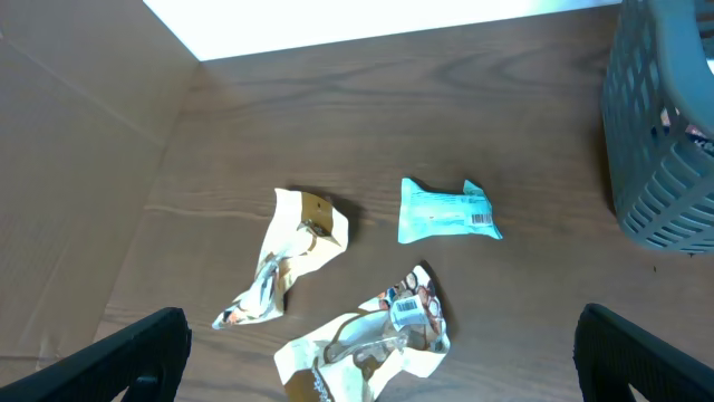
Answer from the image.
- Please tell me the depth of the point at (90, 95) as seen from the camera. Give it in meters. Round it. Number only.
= 0.58
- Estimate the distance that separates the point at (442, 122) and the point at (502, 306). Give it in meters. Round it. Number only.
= 0.27
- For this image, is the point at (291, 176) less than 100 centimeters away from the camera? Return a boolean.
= true
